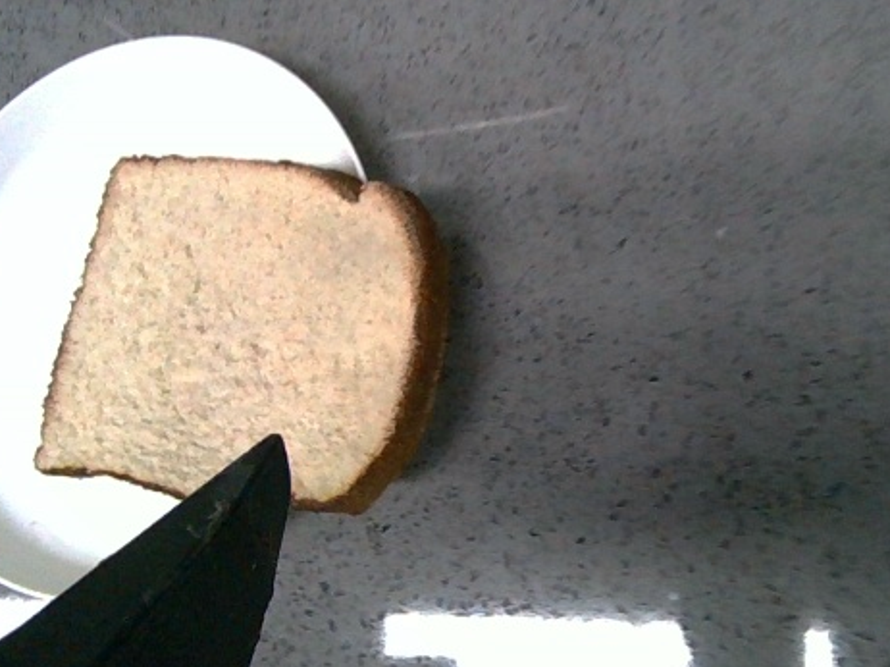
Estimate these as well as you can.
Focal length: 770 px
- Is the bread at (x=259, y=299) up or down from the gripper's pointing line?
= down
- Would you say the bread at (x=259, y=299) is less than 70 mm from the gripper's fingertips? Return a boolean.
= False
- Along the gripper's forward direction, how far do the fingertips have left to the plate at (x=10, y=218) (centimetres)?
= 18
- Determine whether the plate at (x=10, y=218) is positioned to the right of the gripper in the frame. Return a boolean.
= False
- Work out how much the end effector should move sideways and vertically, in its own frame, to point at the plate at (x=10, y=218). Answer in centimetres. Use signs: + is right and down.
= (-20, 5)
